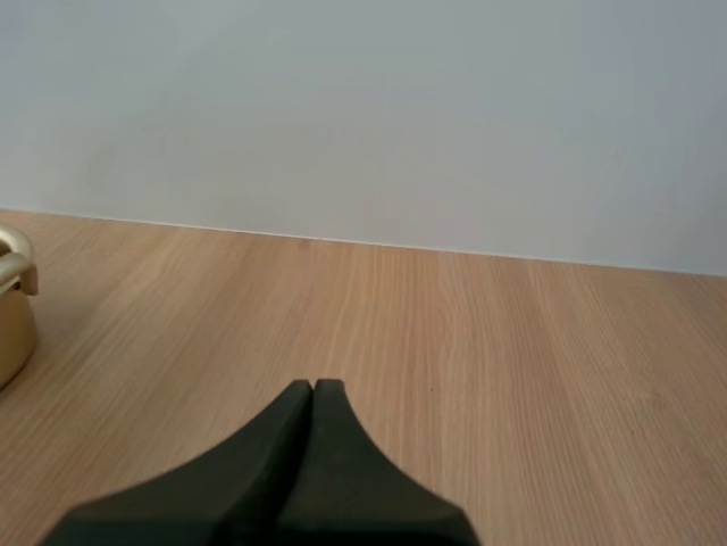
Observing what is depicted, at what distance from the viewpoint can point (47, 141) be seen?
16.59 inches

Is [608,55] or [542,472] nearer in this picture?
[542,472]

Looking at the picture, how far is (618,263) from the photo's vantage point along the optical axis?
422 millimetres

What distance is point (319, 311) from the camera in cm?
35.2

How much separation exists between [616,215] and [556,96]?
0.126m

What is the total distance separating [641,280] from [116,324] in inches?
17.74

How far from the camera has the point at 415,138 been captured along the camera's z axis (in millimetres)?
377

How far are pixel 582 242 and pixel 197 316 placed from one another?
0.349 metres

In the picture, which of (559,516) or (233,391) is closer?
(559,516)

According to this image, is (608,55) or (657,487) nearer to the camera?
(657,487)

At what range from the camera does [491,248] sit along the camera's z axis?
1.406ft

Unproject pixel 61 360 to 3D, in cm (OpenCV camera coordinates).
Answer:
(-20.8, 5.6, 29.7)

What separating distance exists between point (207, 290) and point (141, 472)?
0.166 meters

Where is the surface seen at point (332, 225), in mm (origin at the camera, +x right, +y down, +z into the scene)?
(-34, -51, 436)

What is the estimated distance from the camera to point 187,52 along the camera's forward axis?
1.179ft

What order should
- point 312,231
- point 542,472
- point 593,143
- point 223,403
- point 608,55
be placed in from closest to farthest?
1. point 542,472
2. point 223,403
3. point 608,55
4. point 593,143
5. point 312,231

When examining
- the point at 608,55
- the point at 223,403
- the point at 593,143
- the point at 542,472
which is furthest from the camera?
the point at 593,143

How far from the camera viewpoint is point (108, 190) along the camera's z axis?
0.445 meters

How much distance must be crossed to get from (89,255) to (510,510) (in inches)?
15.86

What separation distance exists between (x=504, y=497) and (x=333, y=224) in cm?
28.6

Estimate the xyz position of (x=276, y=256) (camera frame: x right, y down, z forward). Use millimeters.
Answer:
(-85, -20, 416)

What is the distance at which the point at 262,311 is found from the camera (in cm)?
34.9

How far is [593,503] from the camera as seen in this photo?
9.02 inches
